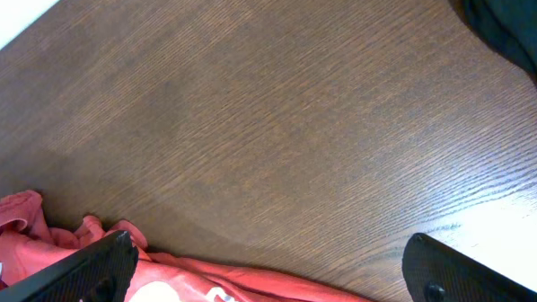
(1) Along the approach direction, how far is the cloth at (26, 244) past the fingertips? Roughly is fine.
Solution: 14 cm
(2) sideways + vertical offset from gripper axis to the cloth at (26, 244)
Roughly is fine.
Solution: 24 cm to the left, then 14 cm down
